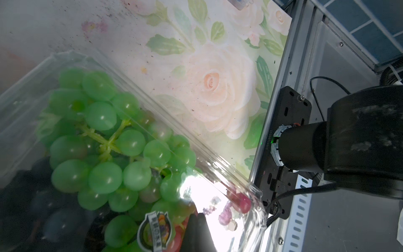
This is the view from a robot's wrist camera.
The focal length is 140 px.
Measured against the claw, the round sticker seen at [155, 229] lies left.
